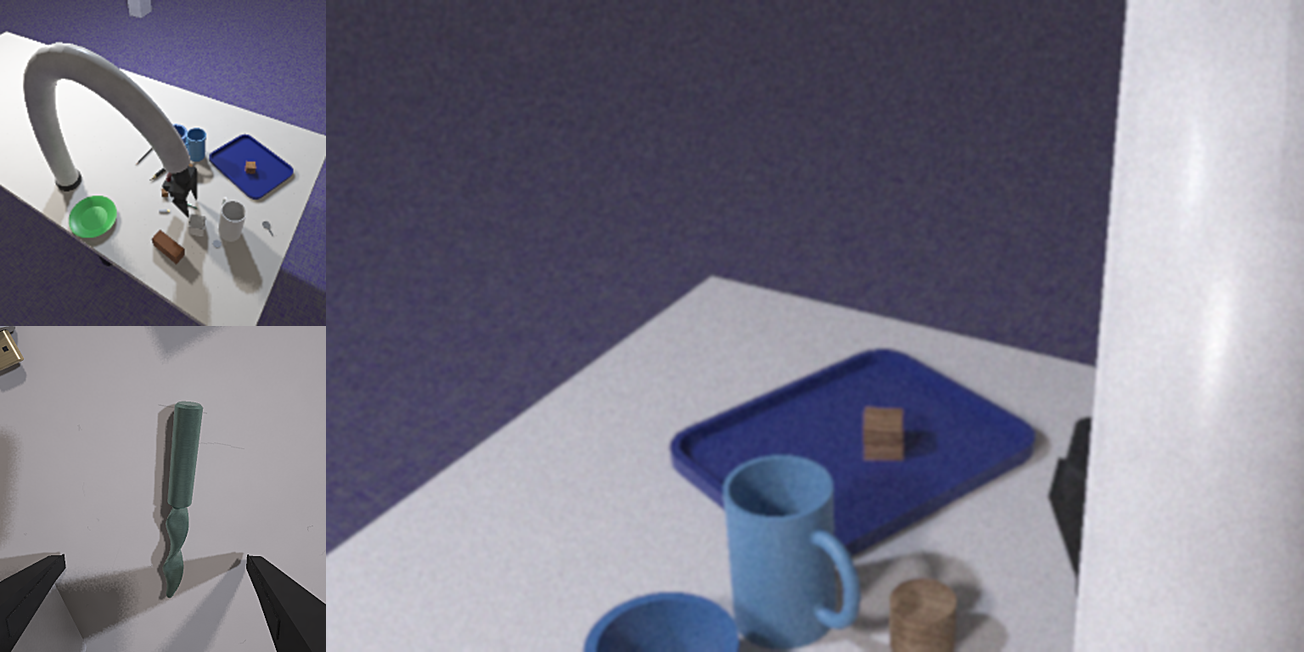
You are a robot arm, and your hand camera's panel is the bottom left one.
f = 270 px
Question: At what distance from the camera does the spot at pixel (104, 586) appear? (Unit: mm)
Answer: 110 mm.

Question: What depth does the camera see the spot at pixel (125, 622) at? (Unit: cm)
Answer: 11.9 cm.

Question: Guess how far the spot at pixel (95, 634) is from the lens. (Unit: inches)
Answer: 4.9 in.

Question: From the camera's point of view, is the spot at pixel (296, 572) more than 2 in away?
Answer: Yes.

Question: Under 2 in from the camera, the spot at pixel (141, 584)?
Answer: No.

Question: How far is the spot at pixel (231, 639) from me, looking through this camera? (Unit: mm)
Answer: 122 mm.

